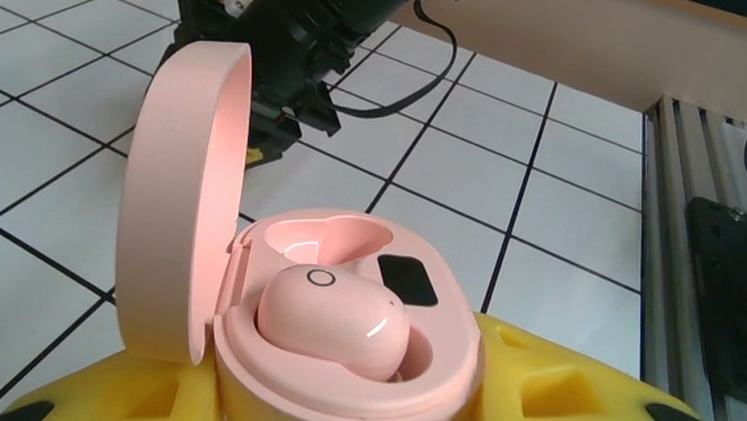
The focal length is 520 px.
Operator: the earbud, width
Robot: About 12 mm, judging by the image.
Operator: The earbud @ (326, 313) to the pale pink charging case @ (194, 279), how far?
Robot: That's roughly 17 mm.
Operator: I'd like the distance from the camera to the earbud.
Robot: Around 67 mm.
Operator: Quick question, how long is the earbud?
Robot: close to 20 mm
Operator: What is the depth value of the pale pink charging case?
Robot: The pale pink charging case sits about 62 mm away.
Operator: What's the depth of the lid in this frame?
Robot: Around 61 mm.
